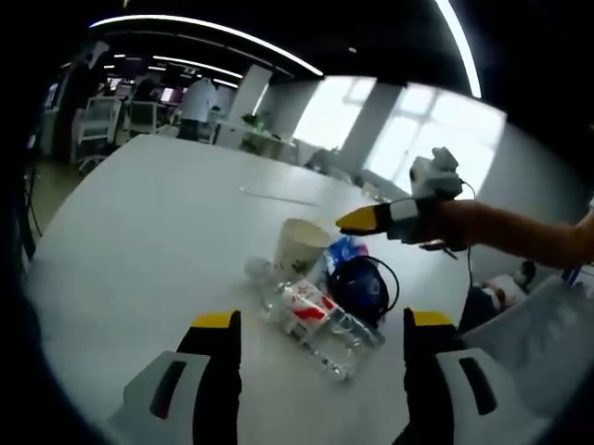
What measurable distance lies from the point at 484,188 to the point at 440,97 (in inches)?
59.29

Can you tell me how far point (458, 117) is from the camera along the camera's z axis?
1873 millimetres

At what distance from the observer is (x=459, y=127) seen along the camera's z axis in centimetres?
187.9

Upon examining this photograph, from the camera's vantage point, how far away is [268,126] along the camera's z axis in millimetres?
5056

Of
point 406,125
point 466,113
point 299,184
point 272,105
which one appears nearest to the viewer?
point 299,184

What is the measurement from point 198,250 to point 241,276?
74 mm

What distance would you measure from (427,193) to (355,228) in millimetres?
109

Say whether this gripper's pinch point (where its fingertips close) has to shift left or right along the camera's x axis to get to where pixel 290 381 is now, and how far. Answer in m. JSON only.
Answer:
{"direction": "left", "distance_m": 0.022}

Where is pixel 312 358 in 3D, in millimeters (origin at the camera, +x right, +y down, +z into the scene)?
(-4, 139, 178)

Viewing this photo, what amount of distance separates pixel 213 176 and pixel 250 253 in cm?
33.6

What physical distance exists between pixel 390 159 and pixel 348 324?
2.929 meters

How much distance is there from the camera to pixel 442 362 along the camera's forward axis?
0.156 feet

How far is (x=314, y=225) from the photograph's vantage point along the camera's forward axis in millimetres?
285

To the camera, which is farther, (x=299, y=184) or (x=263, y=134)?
(x=263, y=134)

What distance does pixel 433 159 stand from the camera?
225 millimetres

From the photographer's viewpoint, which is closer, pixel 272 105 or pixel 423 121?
pixel 423 121

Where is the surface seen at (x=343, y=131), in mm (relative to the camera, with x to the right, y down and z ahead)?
(502, -1784, 3264)

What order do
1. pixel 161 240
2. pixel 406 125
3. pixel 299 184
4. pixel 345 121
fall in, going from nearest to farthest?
pixel 161 240
pixel 299 184
pixel 406 125
pixel 345 121

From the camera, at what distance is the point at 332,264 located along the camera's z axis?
329 millimetres

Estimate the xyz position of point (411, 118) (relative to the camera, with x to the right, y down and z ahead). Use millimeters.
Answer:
(1440, -1675, 2386)

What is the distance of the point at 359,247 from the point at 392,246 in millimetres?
311

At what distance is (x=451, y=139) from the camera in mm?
1992

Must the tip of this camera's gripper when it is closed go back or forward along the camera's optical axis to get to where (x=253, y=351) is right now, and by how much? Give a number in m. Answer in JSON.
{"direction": "forward", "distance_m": 0.034}

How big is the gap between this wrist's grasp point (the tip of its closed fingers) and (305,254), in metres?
0.111

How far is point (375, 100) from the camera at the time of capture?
2.800 m

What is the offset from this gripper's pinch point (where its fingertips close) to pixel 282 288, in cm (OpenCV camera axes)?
(-3.1, 1.0, 6.6)

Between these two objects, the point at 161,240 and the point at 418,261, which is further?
the point at 418,261
